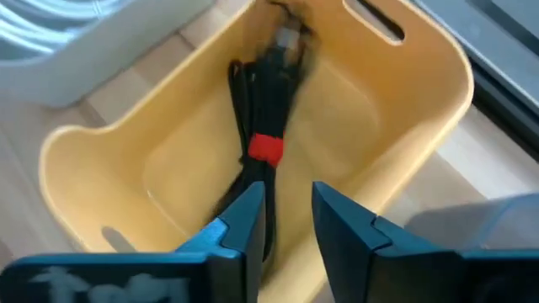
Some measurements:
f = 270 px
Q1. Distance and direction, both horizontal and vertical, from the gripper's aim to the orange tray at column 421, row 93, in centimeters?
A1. 8.4 centimetres right, 3.1 centimetres up

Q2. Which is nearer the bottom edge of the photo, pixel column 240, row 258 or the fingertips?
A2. pixel column 240, row 258

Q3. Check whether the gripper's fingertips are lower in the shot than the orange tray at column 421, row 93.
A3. yes

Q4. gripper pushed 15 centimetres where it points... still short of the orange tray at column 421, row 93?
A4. no

